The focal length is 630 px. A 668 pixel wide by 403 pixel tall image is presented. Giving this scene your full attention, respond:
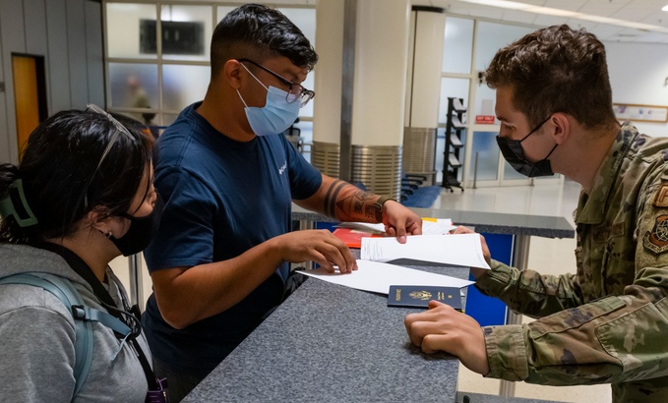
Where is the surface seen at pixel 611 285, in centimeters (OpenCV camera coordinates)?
(51, 15, 113)

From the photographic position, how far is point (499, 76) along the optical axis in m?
1.22

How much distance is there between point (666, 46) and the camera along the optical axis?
49.1ft

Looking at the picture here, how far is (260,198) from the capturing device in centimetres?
155

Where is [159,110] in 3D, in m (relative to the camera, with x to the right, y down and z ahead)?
(-3.40, -1.77, 12.39)

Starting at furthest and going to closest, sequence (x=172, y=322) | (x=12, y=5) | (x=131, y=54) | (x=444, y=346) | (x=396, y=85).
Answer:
(x=131, y=54)
(x=12, y=5)
(x=396, y=85)
(x=172, y=322)
(x=444, y=346)

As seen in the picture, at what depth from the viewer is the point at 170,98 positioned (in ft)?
40.6

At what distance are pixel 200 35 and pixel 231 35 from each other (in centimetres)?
1112

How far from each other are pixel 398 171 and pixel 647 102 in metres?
11.2

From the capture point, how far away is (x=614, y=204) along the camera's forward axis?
114cm

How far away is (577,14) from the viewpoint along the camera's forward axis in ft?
36.1

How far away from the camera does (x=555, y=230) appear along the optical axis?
2.69 metres

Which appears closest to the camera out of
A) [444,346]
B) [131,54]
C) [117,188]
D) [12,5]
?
[444,346]

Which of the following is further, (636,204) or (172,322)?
(172,322)

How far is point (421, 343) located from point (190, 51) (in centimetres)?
1200

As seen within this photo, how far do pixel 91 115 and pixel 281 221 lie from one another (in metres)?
0.69

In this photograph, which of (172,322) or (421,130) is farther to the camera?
(421,130)

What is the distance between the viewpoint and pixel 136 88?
40.9 feet

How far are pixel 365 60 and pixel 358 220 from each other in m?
4.26

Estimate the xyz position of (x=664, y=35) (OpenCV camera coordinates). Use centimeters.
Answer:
(712, -357, 1356)

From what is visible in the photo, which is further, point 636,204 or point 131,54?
point 131,54

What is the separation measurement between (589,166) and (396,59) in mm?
4968

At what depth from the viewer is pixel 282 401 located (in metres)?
0.73
